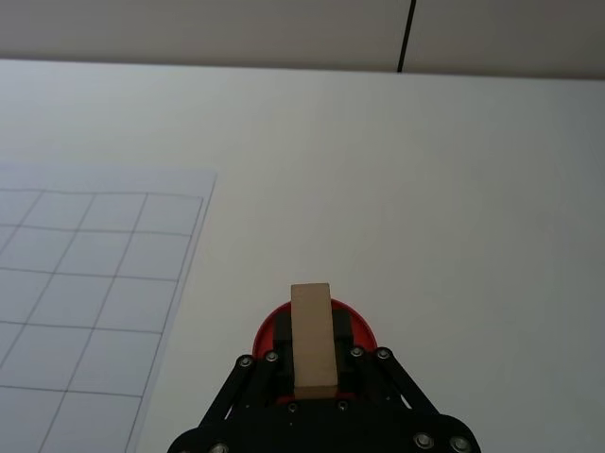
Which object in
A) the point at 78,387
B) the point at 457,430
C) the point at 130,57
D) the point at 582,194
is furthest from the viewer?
the point at 130,57

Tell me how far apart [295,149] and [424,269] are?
0.14 metres

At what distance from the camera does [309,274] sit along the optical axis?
0.24m

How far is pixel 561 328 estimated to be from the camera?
0.735 feet

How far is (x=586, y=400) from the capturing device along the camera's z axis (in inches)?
7.85

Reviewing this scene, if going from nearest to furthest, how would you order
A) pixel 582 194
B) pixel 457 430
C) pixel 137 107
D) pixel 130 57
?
1. pixel 457 430
2. pixel 582 194
3. pixel 137 107
4. pixel 130 57

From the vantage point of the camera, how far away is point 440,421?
0.11 metres

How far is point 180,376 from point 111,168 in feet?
0.58

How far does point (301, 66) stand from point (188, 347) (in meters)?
0.29

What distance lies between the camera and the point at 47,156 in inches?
11.72

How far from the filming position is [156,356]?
20.8cm

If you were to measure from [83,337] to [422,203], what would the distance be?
24.0 cm

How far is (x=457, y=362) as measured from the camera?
210mm

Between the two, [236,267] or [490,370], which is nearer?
[490,370]

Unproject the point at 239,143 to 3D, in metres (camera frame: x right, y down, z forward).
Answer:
(-0.050, -0.069, 0.310)

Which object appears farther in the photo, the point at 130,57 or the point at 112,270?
the point at 130,57

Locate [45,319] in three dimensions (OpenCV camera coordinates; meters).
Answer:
(-0.150, 0.055, 0.218)

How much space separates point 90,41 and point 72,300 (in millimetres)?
279

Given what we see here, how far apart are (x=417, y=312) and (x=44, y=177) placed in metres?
0.29

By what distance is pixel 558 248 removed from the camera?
10.15 inches

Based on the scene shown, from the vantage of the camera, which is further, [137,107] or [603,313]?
[137,107]

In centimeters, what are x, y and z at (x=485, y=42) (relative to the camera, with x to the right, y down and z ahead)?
(17.4, -17.3, 34.7)

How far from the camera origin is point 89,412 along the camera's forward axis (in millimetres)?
188
